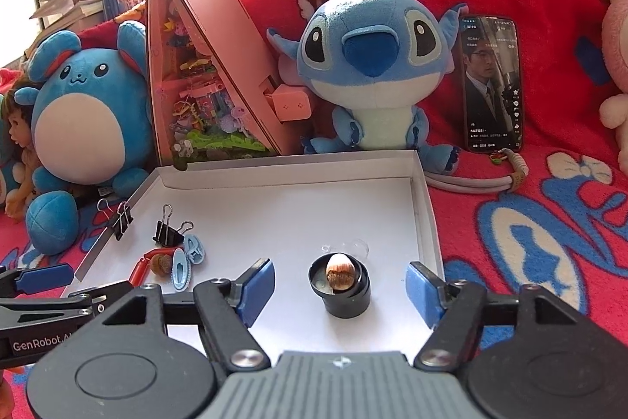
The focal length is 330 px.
- In a horizontally flipped copy of this photo, is the nut @ 341,272 to the right or left of the phone @ 488,65? Format: JSON
- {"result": "right"}
- Counting items across the picture from one side, which side, left or right, should you count from for the phone @ 488,65 to be counted before the nut @ 341,272? Format: JSON
- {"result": "right"}
- Scanning the photo from top to bottom, which of the nut @ 341,272 or the phone @ 488,65 would you reach first? Format: JSON
- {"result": "the phone"}
- In a depth map from this camera where larger values mean farther, would the phone @ 488,65 have a larger value than the nut @ 341,272? Format: JSON
- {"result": "yes"}
- Along a one-metre shelf, which could you line up fewer of, end to end: the phone @ 488,65 or the nut @ 341,272? Format: JSON
- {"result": "the phone"}
- Is a small cleared corner of the counter enough for the phone @ 488,65 if it's enough for the nut @ 341,272? Format: JSON
- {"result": "no"}
